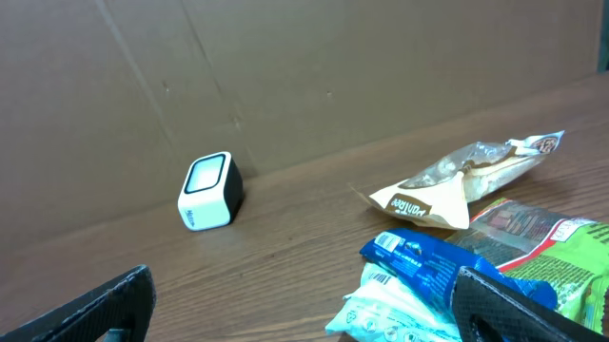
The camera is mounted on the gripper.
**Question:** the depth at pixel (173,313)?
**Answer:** Around 37.6cm

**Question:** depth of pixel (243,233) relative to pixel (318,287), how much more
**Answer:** Around 14.7cm

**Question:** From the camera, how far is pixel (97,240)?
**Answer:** Around 64.5cm

